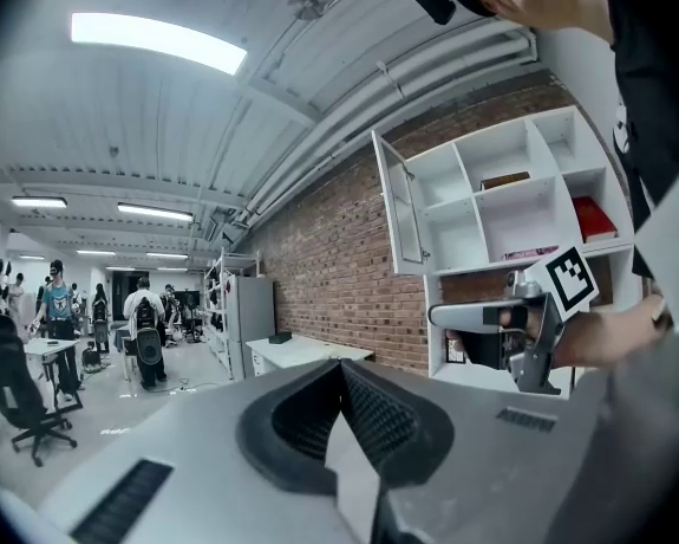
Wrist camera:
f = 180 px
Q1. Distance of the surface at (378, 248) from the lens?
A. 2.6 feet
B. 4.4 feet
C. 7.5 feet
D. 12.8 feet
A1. B.

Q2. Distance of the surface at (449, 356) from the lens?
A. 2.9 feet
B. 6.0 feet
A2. A.

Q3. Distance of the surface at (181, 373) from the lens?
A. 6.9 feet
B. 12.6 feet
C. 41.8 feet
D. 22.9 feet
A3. A.

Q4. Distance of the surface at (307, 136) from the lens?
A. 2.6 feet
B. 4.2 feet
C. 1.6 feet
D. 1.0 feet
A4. B.

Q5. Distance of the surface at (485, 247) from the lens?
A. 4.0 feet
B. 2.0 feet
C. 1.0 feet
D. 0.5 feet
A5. B.

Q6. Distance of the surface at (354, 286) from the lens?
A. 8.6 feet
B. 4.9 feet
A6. B.

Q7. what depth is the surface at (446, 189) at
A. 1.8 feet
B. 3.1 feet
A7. B.

